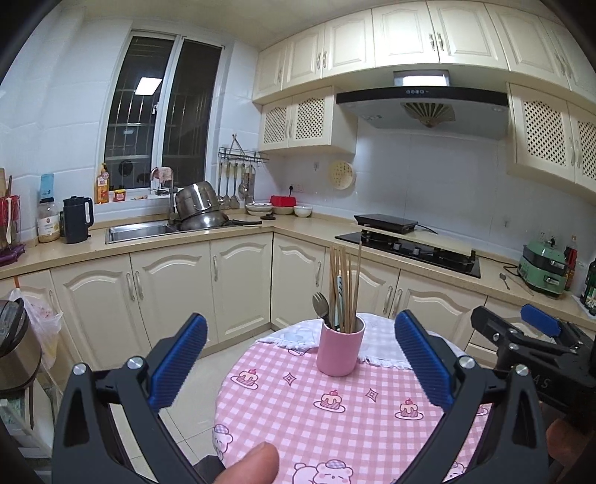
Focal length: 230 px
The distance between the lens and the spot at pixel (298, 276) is 1.34 m.
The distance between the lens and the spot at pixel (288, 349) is 0.47 m.
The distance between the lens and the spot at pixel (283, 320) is 1.51 m.
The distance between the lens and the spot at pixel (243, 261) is 1.31 m.
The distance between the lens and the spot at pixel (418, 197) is 1.31 m.
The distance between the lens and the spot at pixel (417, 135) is 1.23 m.
